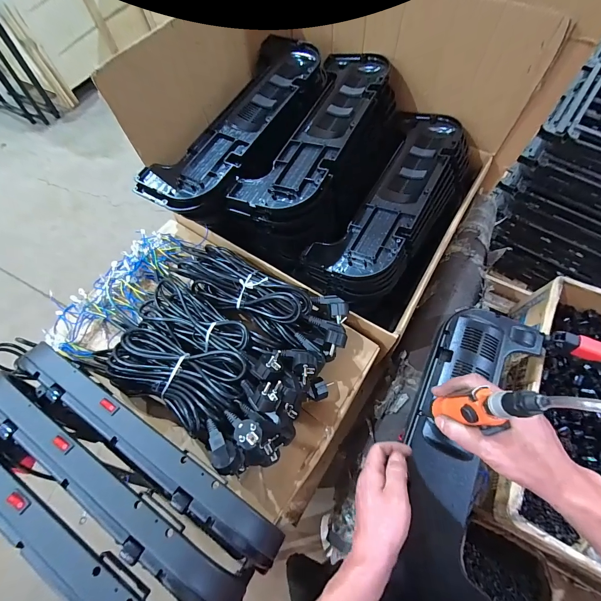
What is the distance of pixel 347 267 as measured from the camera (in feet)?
1.86

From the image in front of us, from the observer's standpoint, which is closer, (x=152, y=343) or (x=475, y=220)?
(x=152, y=343)

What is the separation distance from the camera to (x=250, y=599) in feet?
4.00

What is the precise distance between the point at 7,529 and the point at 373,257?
62.6cm

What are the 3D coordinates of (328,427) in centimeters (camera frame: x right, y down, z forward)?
(4.6, 21.0, 50.6)

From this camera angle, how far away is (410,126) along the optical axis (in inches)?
29.26

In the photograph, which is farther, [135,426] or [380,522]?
[135,426]

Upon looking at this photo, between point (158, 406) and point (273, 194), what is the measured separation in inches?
17.08

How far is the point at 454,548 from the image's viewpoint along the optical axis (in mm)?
449

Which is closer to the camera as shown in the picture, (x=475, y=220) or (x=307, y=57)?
(x=307, y=57)

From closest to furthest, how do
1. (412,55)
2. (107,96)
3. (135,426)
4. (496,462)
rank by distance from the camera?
(496,462), (135,426), (107,96), (412,55)

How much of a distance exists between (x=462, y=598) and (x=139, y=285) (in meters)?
0.75

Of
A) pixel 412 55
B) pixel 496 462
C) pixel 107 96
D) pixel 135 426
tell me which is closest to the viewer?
pixel 496 462

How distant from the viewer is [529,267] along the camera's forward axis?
4.930 ft

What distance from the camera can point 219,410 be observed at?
0.44 metres

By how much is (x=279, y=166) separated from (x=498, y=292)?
2.639 ft

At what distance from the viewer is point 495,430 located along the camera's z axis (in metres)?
0.34

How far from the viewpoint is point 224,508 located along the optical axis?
1.200ft

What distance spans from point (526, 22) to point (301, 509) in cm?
103.3

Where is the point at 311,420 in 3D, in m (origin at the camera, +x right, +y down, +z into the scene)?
(0.018, 0.202, 0.511)

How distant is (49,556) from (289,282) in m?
0.49

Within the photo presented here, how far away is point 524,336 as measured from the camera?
576mm

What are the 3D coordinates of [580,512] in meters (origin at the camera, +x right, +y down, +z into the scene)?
(0.271, 0.205, 0.294)
